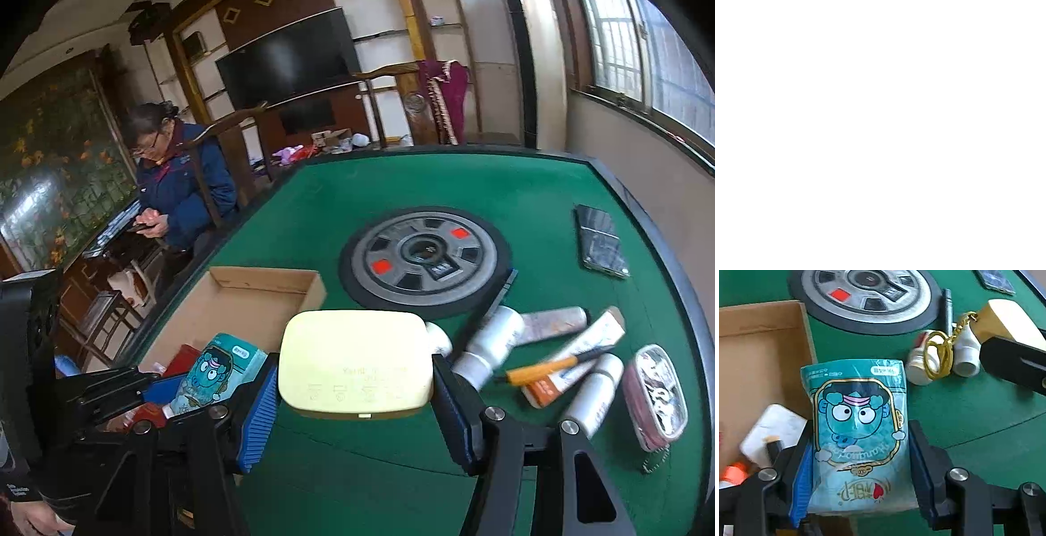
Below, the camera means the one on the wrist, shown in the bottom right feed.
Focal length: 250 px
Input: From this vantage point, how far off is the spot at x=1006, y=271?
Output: 46.9cm
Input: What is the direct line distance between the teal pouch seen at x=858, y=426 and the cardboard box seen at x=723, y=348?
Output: 21.3cm
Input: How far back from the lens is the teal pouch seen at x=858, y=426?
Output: 10.6cm
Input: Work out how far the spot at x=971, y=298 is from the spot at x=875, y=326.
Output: 19.4cm
